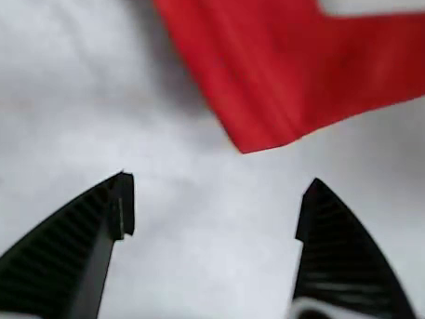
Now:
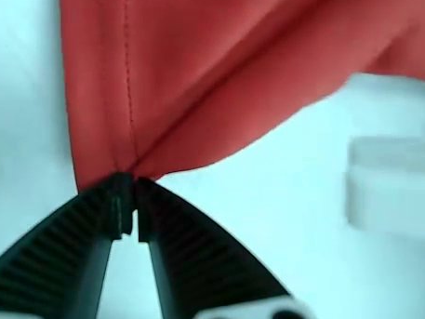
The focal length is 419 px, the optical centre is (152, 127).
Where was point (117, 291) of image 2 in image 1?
[168, 301]
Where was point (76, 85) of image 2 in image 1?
hidden
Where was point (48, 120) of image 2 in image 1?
hidden
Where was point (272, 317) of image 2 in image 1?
on the gripper
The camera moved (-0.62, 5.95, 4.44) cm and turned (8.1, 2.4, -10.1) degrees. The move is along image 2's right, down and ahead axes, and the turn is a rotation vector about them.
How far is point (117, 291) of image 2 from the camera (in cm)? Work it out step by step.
In image 1: (168, 301)
Lens distortion: small
With the camera's turn undone = (168, 301) rotated by (-8.1, -2.4, 10.1) degrees = (113, 374)
Disparity in y = 374 - 291 = 83 px
Pixels from centre = 374 - 127 = 247 px
Depth = (focal length * move down - pixels from centre * move ahead) / disparity = (419 * 5.95 - 247 * 4.44) / 83 = (2493.05 - 1096.68) / 83 = 1396.37 / 83 = 16.8 cm
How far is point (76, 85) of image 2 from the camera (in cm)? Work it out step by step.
In image 1: hidden, so can't triangulate
Estimated depth ≈ 13.1 cm
